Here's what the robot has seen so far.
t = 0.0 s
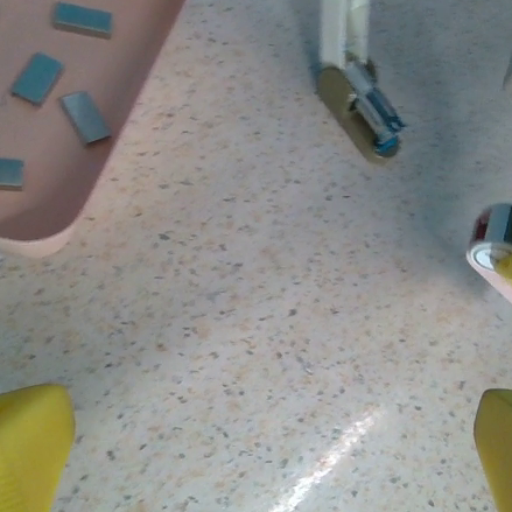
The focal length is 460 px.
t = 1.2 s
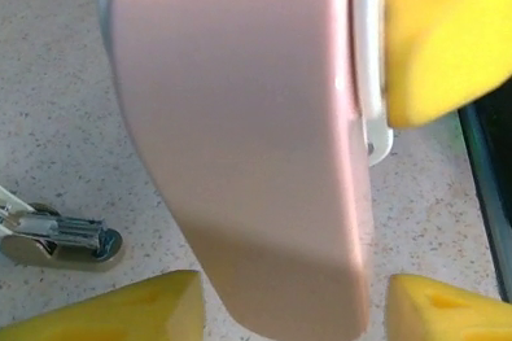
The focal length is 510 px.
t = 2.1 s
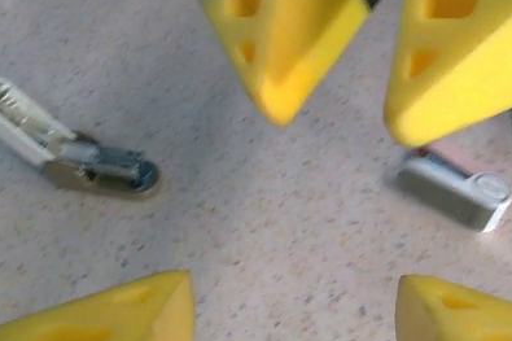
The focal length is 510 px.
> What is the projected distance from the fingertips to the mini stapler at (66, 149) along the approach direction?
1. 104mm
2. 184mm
2. 184mm
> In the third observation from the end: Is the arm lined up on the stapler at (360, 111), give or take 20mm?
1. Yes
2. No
2. No
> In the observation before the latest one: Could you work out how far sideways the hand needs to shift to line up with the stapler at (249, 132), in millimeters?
left by 5mm
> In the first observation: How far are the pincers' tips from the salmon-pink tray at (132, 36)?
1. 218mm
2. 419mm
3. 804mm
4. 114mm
1. 218mm
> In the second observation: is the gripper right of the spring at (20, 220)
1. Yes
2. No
1. Yes
